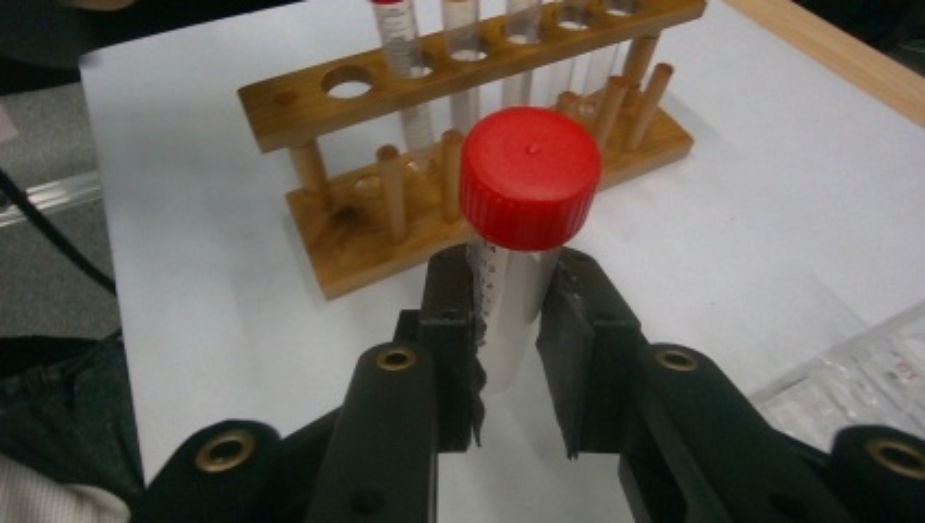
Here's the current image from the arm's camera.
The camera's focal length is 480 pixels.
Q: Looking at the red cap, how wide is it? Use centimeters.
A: 1.6
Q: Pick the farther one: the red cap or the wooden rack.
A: wooden rack
